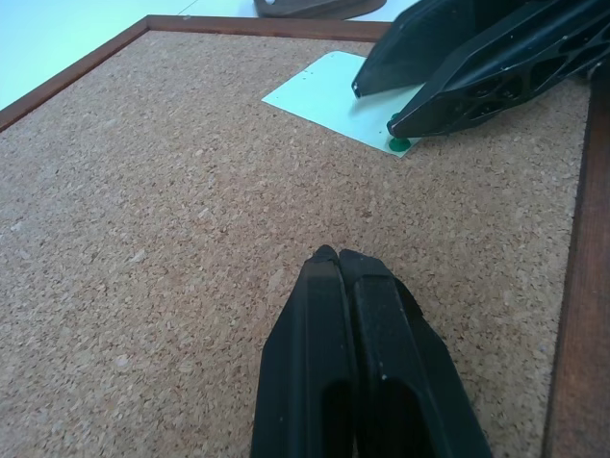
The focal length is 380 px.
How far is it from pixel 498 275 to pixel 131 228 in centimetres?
11.6

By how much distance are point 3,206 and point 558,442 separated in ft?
0.643

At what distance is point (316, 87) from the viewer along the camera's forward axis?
16.9 centimetres

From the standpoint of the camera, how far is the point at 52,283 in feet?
0.394

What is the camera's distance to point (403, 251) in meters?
0.105

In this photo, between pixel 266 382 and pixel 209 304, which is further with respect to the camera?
pixel 209 304

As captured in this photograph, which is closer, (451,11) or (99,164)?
(451,11)

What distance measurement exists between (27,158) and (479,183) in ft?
0.632

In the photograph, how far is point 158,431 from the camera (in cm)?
8.6

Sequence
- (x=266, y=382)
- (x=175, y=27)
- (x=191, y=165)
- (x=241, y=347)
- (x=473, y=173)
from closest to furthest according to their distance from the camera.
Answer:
(x=266, y=382), (x=241, y=347), (x=473, y=173), (x=191, y=165), (x=175, y=27)

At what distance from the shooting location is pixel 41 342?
4.19 inches

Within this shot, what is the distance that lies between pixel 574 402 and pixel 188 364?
8.6 cm

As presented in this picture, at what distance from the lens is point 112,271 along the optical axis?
11.9 centimetres

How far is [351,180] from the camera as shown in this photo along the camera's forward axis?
0.417ft

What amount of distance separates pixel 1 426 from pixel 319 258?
0.089 m

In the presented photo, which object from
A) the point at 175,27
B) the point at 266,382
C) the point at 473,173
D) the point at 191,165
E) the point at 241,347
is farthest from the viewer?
the point at 175,27

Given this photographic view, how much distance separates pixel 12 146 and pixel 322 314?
19.5 centimetres

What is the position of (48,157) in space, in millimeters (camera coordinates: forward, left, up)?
(170, 117, 33)

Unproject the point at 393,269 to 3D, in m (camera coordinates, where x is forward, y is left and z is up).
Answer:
(0.102, -0.024, -0.011)

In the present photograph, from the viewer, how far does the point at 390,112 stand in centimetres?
14.8

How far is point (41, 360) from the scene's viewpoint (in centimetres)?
10.3

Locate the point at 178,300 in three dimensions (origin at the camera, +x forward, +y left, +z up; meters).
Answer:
(0.108, 0.036, -0.021)

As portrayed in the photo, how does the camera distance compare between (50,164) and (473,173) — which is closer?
(473,173)
